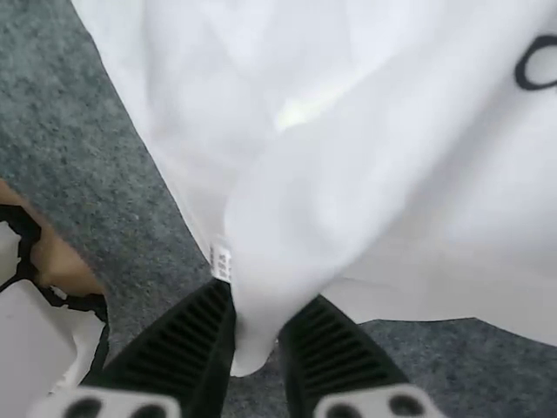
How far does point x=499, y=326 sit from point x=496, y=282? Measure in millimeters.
19 millimeters
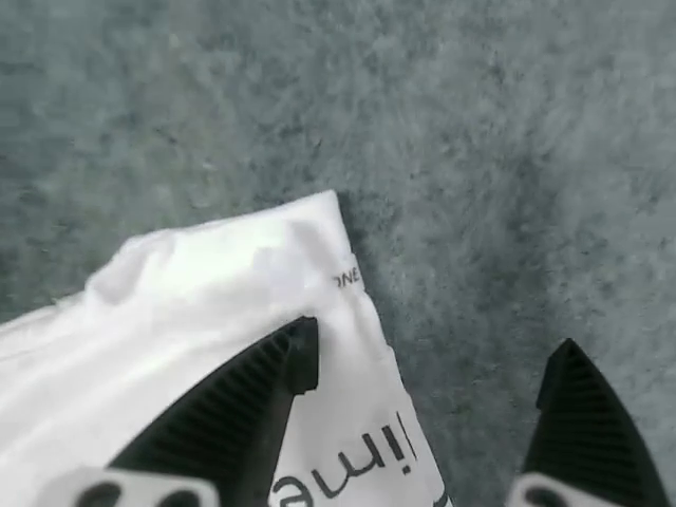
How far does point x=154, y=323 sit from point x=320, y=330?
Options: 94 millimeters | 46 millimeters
46 millimeters
